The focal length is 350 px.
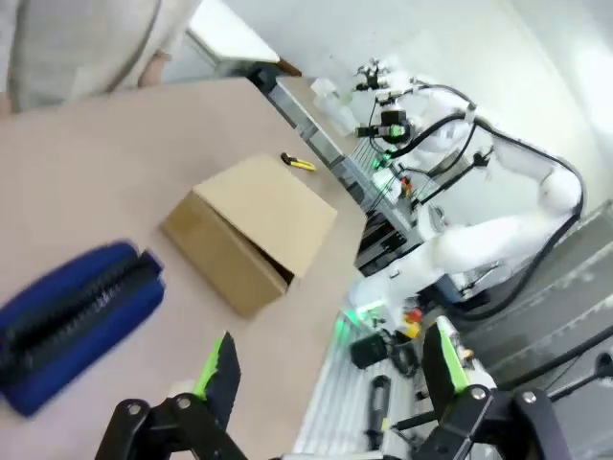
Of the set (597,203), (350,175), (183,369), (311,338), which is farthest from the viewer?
(597,203)

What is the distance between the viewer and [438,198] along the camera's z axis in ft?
11.149

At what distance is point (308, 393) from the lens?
50.1cm

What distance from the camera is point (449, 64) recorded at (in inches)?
109.43

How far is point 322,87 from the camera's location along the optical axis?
6.975 feet

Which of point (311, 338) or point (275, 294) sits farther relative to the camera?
point (311, 338)

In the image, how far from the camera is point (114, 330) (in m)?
0.301

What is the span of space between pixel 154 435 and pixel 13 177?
0.392m

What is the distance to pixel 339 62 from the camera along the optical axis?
9.857ft

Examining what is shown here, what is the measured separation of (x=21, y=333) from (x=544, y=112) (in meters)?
3.844

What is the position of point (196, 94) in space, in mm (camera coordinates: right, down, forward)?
(-253, -325, 730)

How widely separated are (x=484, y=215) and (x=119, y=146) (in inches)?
142.52

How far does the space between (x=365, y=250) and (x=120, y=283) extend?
191.5cm

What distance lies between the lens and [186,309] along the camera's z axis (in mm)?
427

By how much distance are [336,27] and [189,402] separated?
3406 mm

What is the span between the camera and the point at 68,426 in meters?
0.234

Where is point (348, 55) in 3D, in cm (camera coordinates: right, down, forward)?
(39.3, -169.3, 295.2)

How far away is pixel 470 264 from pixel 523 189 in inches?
117.29

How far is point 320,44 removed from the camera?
295.6cm

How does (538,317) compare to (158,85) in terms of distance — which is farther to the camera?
(538,317)

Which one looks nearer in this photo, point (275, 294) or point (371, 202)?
point (275, 294)

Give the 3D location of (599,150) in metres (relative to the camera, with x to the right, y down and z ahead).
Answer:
(3.121, -0.900, 2.674)

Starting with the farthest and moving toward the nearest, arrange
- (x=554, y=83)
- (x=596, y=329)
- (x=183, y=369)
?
(x=554, y=83)
(x=596, y=329)
(x=183, y=369)
